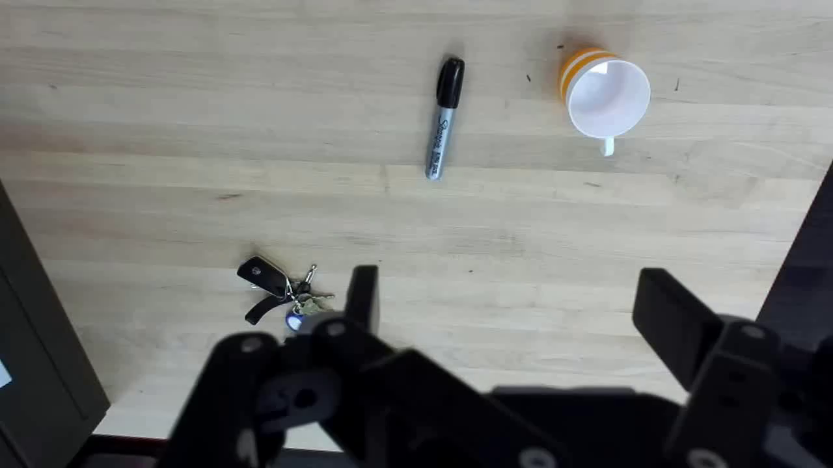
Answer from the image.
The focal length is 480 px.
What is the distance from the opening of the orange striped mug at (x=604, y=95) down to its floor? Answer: 7 centimetres
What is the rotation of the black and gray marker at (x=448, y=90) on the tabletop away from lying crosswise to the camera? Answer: 83°
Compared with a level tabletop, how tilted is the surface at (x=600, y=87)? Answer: 8°
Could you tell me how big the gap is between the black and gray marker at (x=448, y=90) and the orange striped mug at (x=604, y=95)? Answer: 9 centimetres
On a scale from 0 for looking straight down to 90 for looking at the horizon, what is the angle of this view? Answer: 31°
